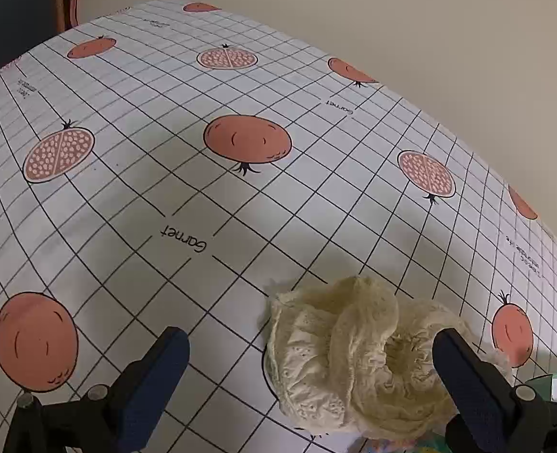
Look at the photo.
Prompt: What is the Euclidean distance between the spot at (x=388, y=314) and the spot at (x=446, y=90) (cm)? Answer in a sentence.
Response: Measured in 3D, the distance from the spot at (x=388, y=314) to the spot at (x=446, y=90) is 31.6 cm.

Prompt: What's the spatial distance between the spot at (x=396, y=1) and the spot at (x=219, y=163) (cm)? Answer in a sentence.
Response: The distance separating the spot at (x=396, y=1) and the spot at (x=219, y=163) is roughly 30.4 cm.

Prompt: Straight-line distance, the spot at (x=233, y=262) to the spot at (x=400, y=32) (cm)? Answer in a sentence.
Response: The 3D distance between the spot at (x=233, y=262) and the spot at (x=400, y=32) comes to 34.1 cm.

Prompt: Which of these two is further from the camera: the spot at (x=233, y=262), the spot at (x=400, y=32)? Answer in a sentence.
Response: Of the spot at (x=233, y=262) and the spot at (x=400, y=32), the more remote from the camera is the spot at (x=400, y=32).

